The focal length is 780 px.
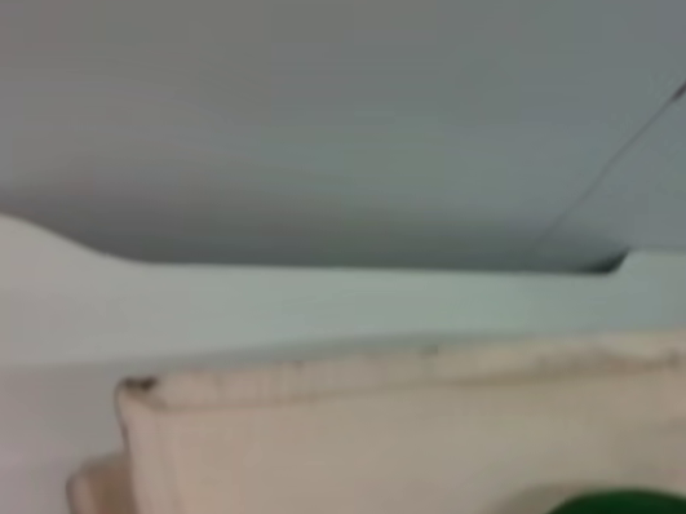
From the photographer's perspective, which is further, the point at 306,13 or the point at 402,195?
the point at 402,195

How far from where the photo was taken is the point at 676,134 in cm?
42.0

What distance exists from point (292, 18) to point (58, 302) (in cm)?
15.0

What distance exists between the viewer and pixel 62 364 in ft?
1.039

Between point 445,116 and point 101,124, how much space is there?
152 mm

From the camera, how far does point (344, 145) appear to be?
0.366 meters

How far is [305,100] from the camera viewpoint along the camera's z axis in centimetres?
33.6

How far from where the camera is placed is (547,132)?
0.391 m

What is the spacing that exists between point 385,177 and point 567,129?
0.305 ft

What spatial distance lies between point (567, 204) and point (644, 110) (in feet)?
0.242

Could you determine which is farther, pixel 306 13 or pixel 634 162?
pixel 634 162

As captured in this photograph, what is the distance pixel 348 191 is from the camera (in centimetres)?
39.8

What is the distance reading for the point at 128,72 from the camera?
30.3 cm

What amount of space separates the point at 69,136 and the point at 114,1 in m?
0.068

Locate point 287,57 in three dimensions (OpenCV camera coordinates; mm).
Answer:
(-22, -79, 315)

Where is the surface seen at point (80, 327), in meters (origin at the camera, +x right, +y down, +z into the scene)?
(-0.108, 0.029, 0.326)

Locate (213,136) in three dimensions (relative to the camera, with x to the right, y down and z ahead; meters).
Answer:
(-0.056, -0.052, 0.341)

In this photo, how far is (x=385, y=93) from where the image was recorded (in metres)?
0.345

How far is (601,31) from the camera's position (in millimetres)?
343

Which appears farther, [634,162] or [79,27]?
[634,162]

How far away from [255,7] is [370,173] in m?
0.119
